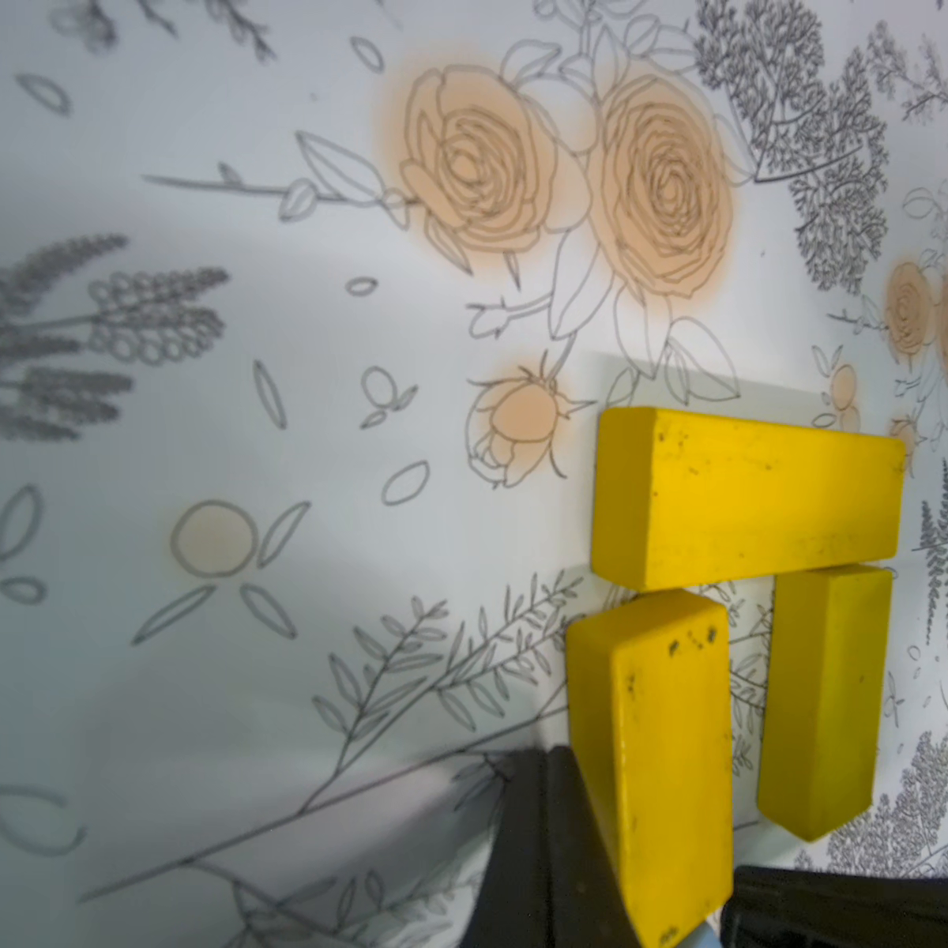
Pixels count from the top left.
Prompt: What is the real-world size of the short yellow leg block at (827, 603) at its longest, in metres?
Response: 0.061 m end to end.

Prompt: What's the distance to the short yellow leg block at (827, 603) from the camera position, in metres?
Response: I'd say 0.124 m.

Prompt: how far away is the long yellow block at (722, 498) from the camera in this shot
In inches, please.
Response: The long yellow block at (722, 498) sits about 3.9 in away.

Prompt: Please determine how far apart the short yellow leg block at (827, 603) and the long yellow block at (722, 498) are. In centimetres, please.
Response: About 4.8 cm apart.

